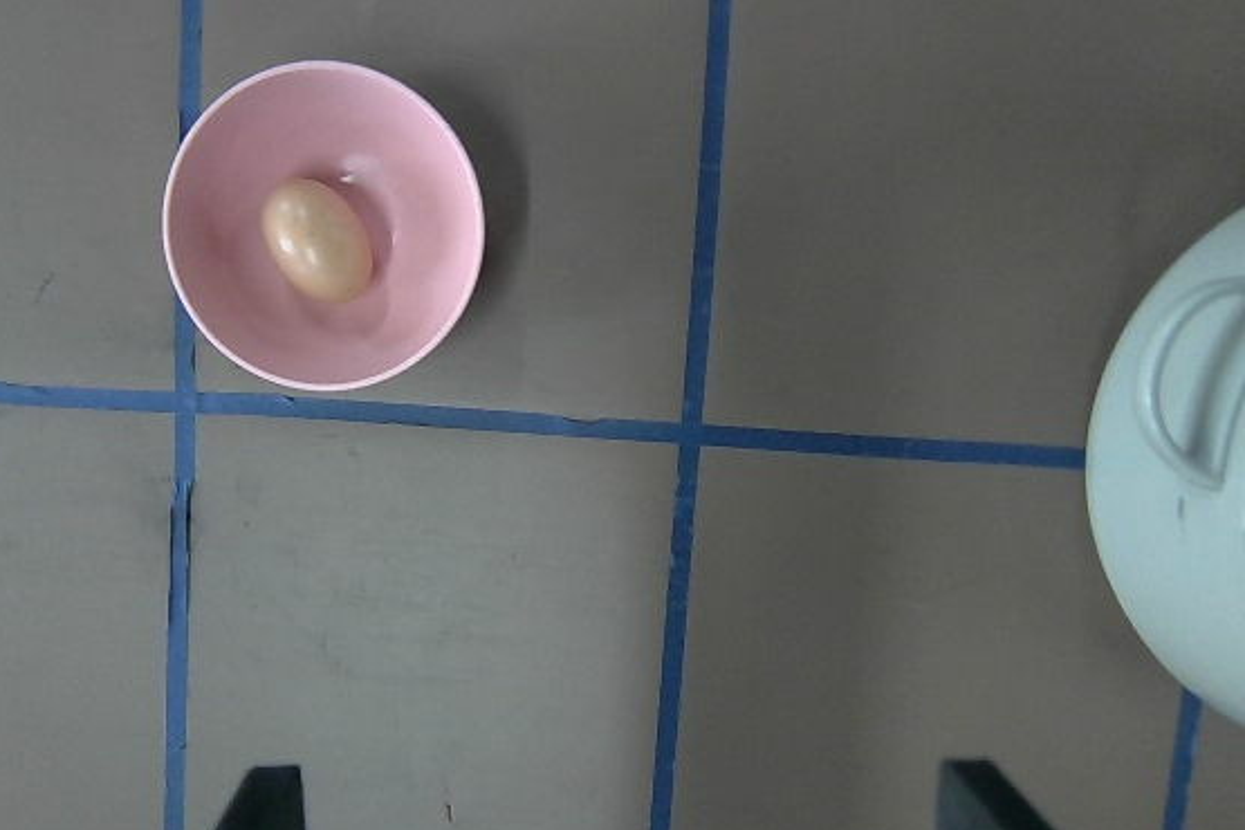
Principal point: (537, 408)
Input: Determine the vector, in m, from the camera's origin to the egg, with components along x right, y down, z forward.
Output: (-0.100, -0.077, 0.467)
